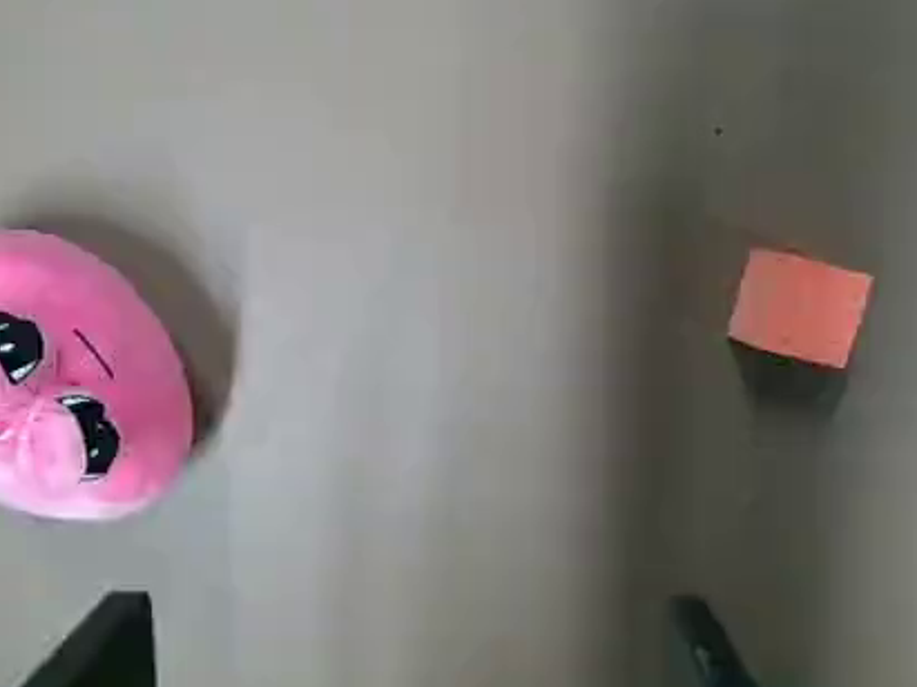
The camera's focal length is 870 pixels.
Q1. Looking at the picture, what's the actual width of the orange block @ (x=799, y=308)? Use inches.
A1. 3.1

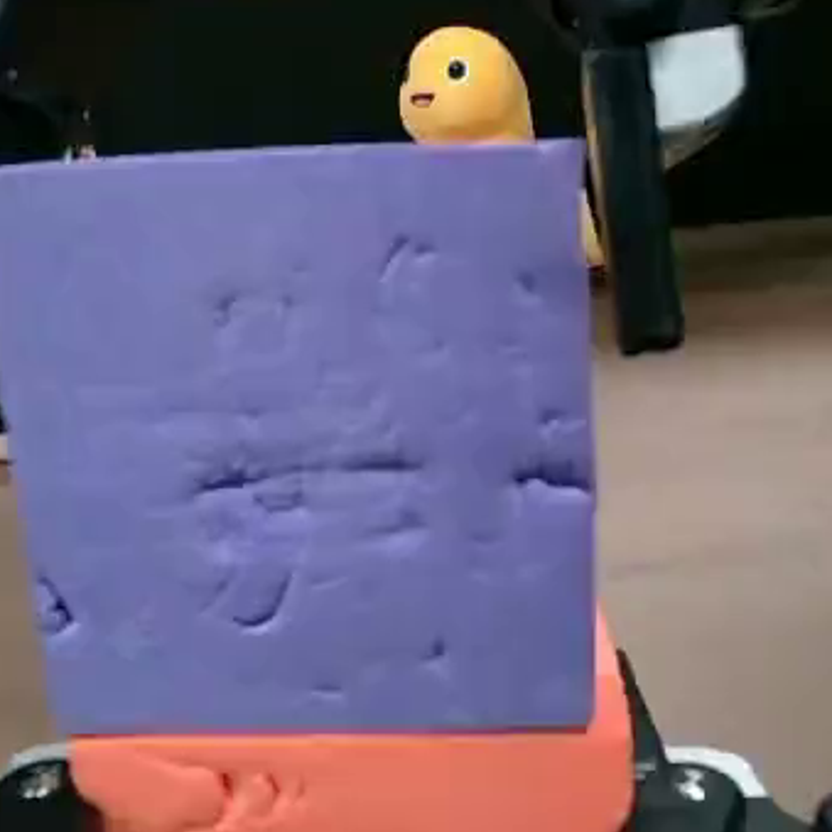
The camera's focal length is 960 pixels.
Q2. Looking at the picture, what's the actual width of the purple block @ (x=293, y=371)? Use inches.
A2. 2.2

